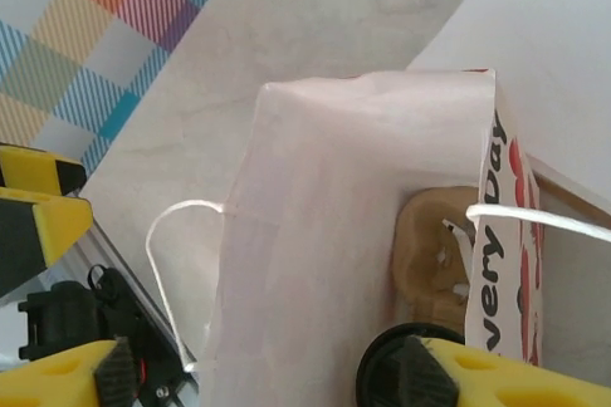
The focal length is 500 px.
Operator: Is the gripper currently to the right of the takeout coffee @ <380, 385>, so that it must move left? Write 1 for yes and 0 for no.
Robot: 0
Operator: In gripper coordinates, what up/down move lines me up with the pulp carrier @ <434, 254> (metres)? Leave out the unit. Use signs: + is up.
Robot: -0.177
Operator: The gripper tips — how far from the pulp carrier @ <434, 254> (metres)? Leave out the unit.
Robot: 0.371
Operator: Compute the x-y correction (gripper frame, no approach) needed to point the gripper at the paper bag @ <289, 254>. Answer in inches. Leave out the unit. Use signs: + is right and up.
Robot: (+0.7, -4.0)
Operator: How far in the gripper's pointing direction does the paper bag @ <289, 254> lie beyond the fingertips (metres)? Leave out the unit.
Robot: 0.184
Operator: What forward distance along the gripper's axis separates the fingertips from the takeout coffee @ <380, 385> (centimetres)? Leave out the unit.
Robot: 15.8
